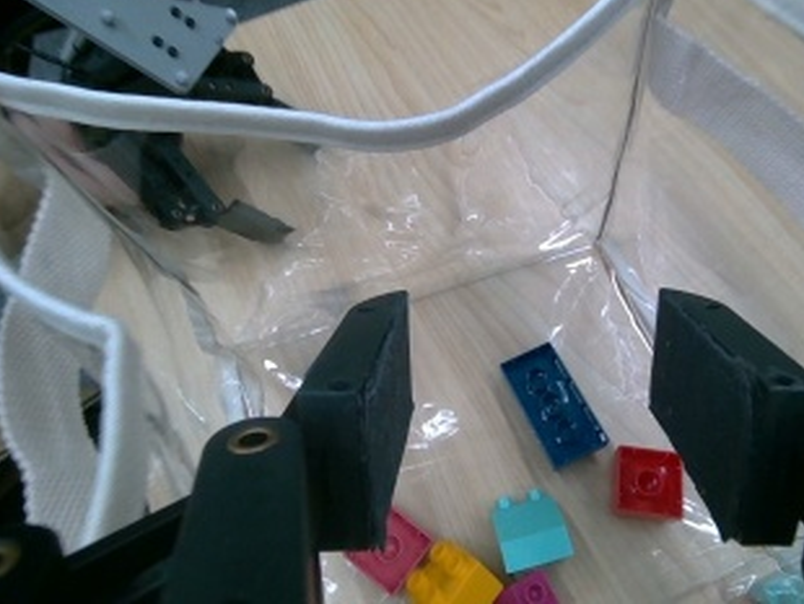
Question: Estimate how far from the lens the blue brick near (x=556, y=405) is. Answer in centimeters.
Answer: Depth: 29.7 cm.

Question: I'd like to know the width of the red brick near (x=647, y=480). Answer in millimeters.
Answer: It measures about 31 mm.

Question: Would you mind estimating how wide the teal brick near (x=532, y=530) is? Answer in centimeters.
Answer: About 3.2 cm.

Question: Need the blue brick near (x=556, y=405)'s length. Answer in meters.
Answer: I'd put the blue brick near (x=556, y=405) at 0.063 m.

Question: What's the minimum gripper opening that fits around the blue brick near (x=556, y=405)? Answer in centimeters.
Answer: It measures about 3.2 cm.

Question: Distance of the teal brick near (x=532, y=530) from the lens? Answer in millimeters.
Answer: Close to 257 mm.

